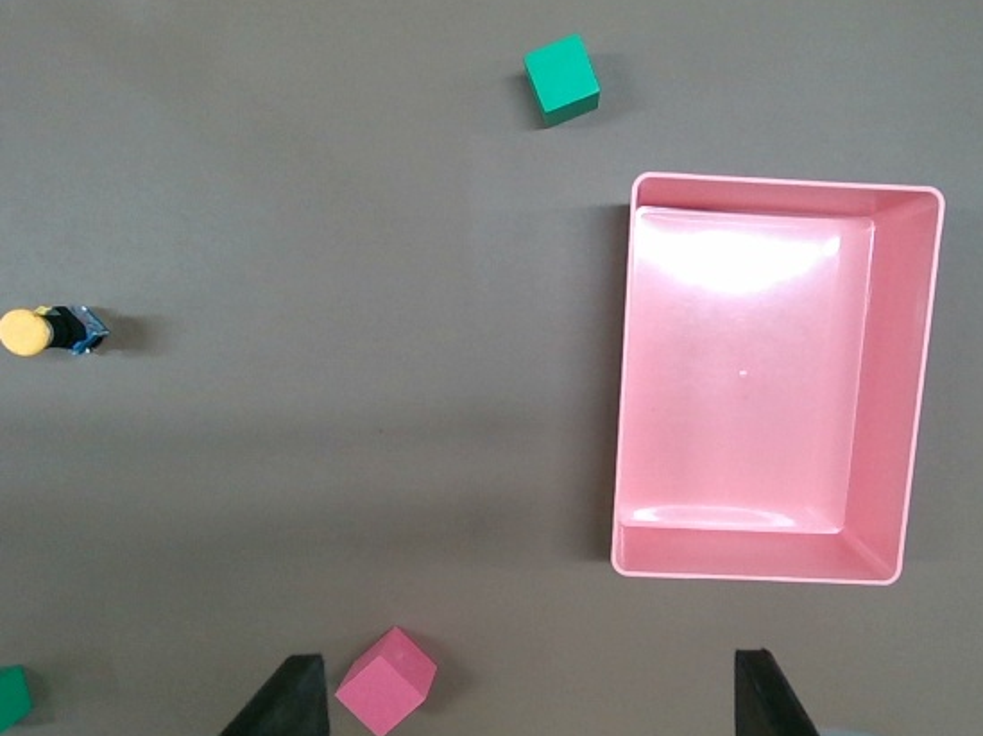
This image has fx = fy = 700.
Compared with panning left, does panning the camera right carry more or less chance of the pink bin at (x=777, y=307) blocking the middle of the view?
more
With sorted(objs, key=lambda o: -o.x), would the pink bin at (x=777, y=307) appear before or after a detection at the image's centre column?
before
